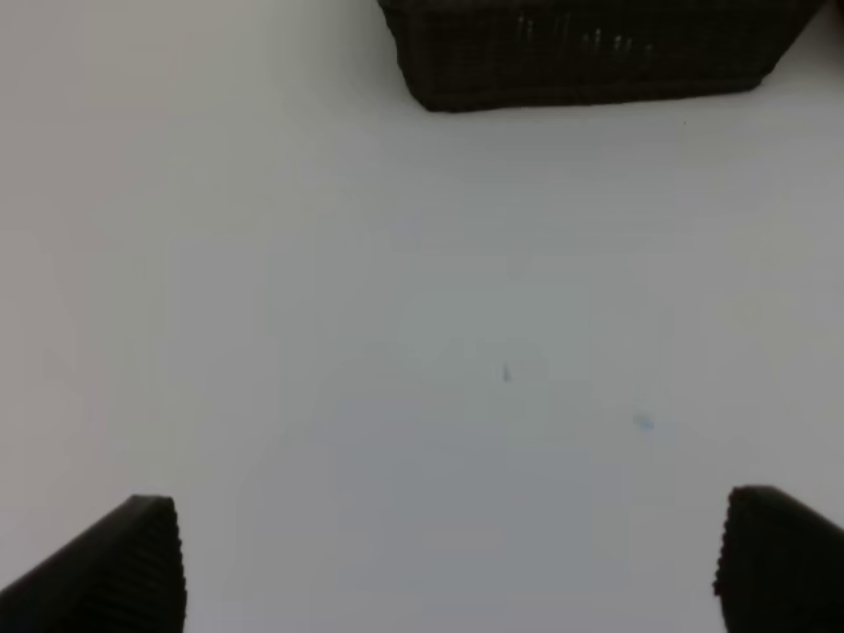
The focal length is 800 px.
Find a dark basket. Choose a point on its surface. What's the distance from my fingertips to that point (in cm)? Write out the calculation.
Where the fingertips would meet: pixel (451, 517), depth ≈ 12.4 cm
Dark basket: pixel (594, 60), depth ≈ 48.6 cm
Forward = object depth - fingertip depth = 48.6 - 12.4 = 36.2 cm
Right of the fingertips ≈ 9.6 cm
Down from the fingertips ≈ -18.9 cm
Straight-line distance = √(forward² + right² + down²) = √(36.2² + 9.6² + (-18.9)²) = 42.0 cm
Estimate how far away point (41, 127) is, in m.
0.50
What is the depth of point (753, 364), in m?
0.42
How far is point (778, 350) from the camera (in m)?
0.43
